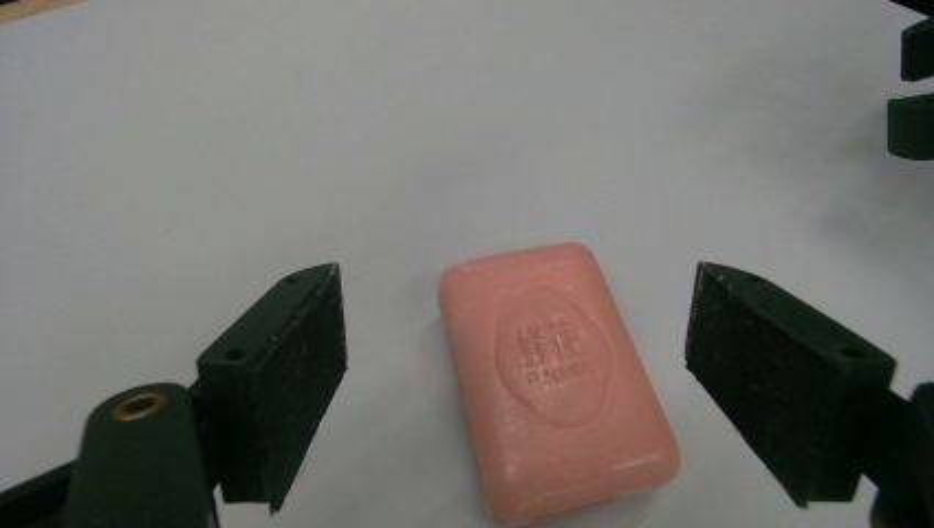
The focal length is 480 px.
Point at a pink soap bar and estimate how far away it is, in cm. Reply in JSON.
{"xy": [576, 447], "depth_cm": 12.2}
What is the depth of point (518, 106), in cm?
23.5
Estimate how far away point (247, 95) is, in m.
0.236
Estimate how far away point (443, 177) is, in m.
0.209
